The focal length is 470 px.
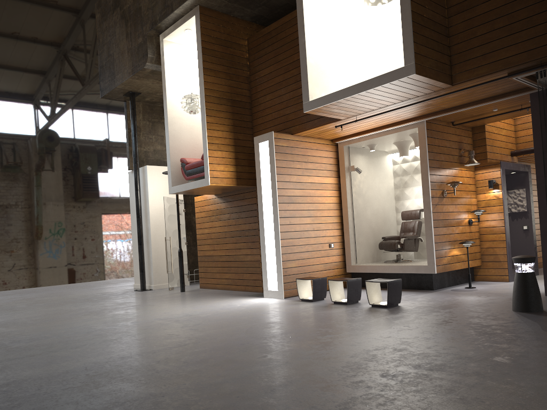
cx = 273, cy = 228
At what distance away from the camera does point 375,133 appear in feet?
29.9

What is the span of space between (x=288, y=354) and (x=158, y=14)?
27.1 feet

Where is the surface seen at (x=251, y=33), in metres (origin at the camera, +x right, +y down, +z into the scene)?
(-0.47, -4.14, 10.05)

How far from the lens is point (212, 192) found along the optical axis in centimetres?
1051

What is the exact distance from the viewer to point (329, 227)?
954 centimetres

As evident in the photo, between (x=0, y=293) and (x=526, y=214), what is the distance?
14.3 metres

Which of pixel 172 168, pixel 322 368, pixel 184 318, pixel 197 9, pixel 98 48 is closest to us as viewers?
pixel 322 368

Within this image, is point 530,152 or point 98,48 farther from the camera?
point 98,48

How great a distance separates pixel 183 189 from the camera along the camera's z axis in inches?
388

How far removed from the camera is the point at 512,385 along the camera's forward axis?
3.23 metres

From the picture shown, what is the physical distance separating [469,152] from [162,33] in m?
6.89

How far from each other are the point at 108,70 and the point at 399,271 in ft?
28.4

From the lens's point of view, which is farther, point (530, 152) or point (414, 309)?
point (530, 152)

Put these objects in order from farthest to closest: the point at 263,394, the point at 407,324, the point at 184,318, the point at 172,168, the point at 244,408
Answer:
the point at 172,168 → the point at 184,318 → the point at 407,324 → the point at 263,394 → the point at 244,408

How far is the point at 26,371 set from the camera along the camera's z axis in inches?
176

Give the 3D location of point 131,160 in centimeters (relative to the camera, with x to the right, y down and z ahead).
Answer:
(-381, -184, 1272)

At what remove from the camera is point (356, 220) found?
32.3 ft

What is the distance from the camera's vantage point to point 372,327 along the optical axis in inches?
217

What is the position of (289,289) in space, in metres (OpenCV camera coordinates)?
(0.30, 1.13, 8.77)

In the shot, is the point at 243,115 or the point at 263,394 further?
the point at 243,115

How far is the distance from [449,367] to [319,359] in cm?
111

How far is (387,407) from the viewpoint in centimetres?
298

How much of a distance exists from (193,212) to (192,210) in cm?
8
